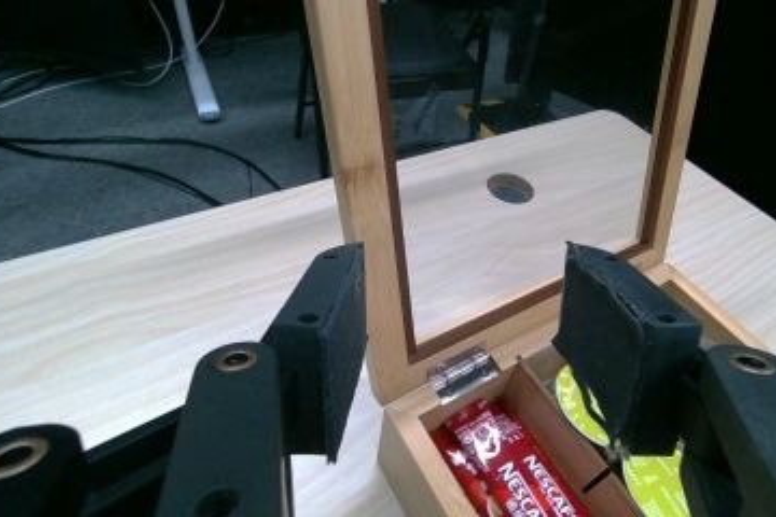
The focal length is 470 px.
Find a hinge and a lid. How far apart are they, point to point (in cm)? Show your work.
Hinge: pixel (466, 371), depth ≈ 25.2 cm
Lid: pixel (462, 285), depth ≈ 24.1 cm
Offset in the image plane ≈ 4.7 cm
Depth offset = 25.2 - 24.1 = 1.1 cm
Distance = sqrt(offset in the image plane^2 + depth offset^2) = sqrt(4.7^2 + 1.1^2) = 4.8 cm
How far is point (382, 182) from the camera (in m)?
0.187
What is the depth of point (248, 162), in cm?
144.5
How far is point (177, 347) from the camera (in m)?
0.319
